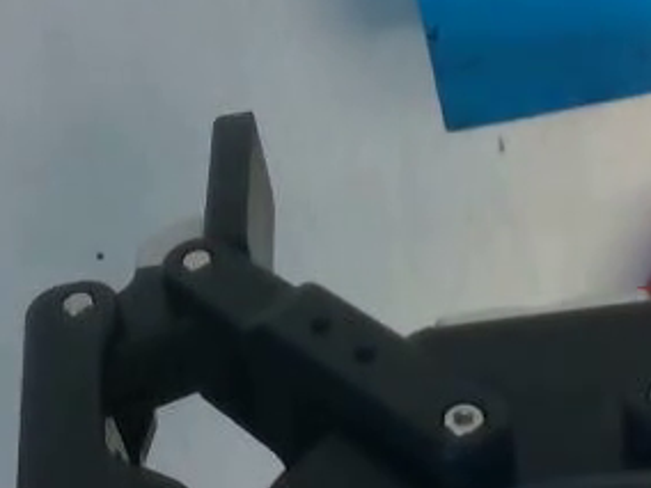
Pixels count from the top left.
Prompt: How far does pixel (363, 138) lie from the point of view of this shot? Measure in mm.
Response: 361 mm.

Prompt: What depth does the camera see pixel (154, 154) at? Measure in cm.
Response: 36.4 cm.

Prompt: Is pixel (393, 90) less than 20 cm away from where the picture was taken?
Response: No.

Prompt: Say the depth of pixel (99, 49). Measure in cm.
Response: 34.5 cm.

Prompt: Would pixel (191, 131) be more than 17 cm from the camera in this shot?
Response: Yes.

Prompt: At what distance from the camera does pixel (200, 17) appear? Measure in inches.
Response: 13.4 in.

